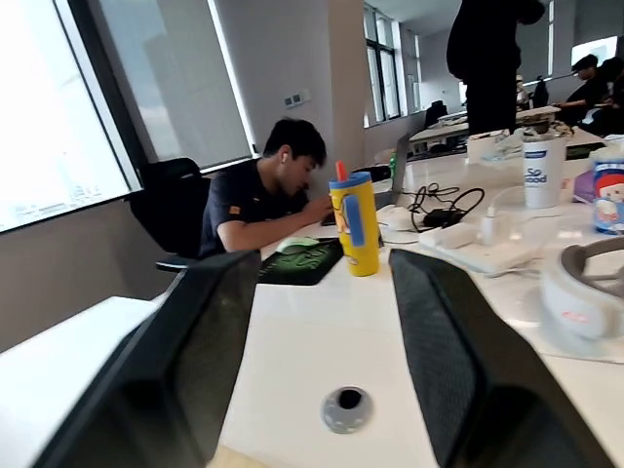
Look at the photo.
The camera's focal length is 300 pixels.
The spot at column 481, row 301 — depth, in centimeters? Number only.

6.6

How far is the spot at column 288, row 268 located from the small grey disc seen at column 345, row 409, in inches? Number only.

17.8

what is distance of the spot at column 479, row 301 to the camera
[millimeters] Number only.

66

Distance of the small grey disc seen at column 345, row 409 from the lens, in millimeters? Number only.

331

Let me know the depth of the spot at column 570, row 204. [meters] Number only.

0.719

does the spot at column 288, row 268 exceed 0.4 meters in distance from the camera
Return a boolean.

true

